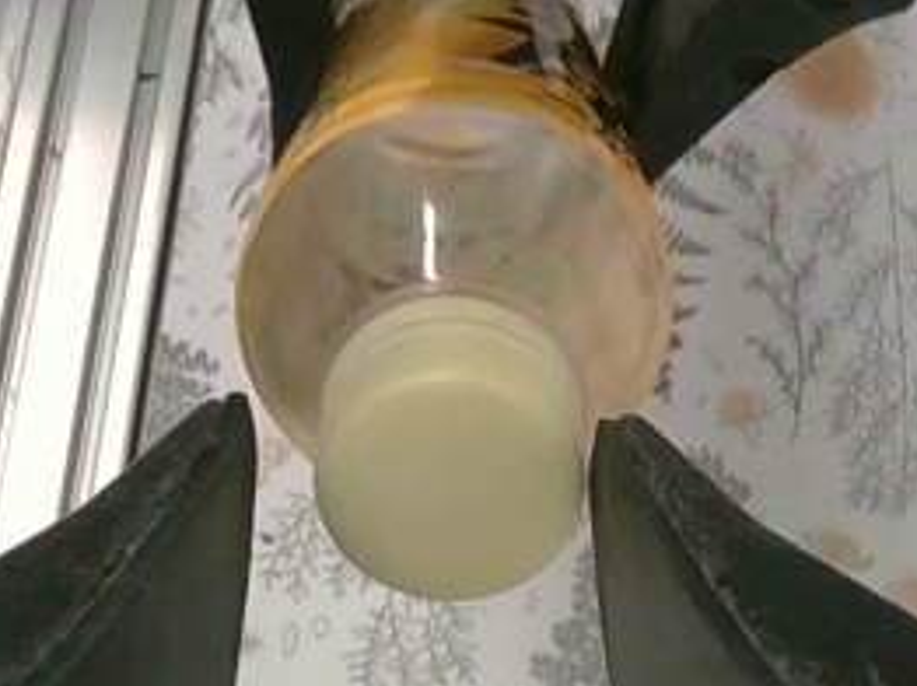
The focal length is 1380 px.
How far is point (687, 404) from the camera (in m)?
0.519
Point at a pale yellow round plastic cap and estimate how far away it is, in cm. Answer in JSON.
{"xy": [449, 470], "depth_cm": 14.9}
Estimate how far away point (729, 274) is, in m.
0.539
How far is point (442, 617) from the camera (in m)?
0.477
